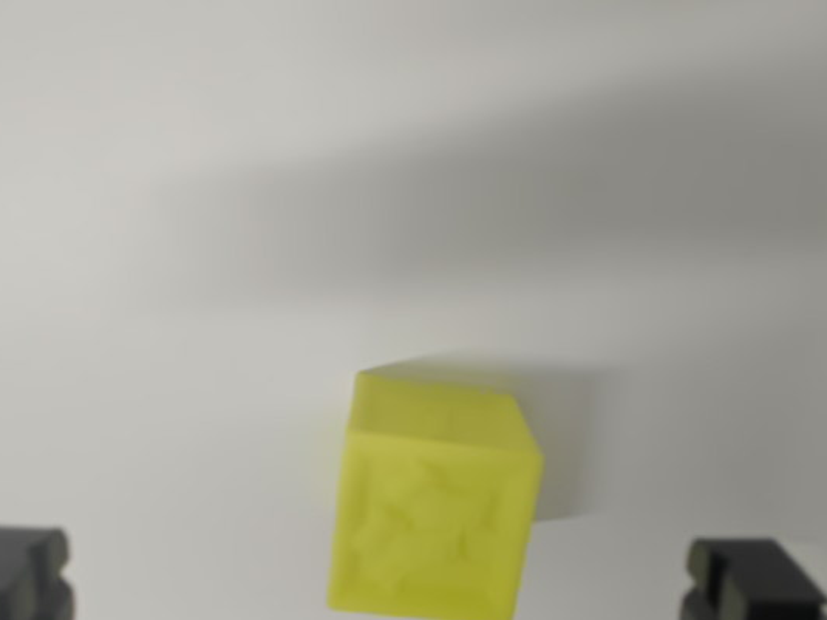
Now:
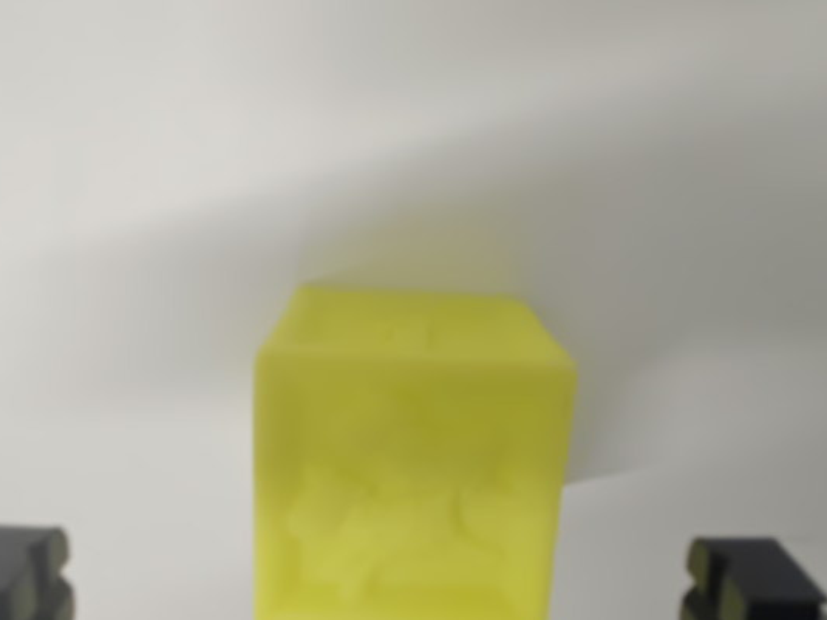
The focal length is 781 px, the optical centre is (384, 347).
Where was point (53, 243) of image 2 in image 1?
[191, 332]
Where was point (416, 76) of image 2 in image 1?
[452, 241]
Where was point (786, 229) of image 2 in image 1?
[696, 360]
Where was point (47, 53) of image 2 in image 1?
[202, 208]
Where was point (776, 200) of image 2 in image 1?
[691, 340]
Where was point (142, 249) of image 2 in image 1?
[252, 340]
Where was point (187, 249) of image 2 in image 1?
[283, 343]
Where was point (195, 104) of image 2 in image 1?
[300, 248]
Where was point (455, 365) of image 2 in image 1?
[467, 451]
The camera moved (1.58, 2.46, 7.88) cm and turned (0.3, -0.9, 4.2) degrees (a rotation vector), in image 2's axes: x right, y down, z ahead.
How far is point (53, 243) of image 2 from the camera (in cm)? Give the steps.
In image 1: (191, 332)
Lens distortion: small
Without the rotation = (191, 332) rotated by (-0.3, 0.9, -4.2) degrees = (204, 350)
Disparity in x = 204 − 53 = 151 px
Pixels from centre = 204 − 384 = -180 px
Depth = (focal length × move right − pixels from centre × move ahead) / disparity = (781 × 1.58 − (-180) × 7.88) / 151 = (1233.98 − (-1418.4)) / 151 = 2652.38 / 151 = 17.6 cm
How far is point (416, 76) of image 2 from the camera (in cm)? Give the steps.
In image 1: (452, 241)
Lens distortion: small
Without the rotation = (452, 241) rotated by (-0.3, 0.9, -4.2) degrees = (457, 240)
Disparity in y = 240 − 76 = 164 px
Pixels from centre = 240 − 347 = -107 px
Depth = (focal length × move down − pixels from centre × move ahead) / disparity = (781 × 2.46 − (-107) × 7.88) / 164 = (1921.26 − (-843.16)) / 164 = 2764.42 / 164 = 16.9 cm
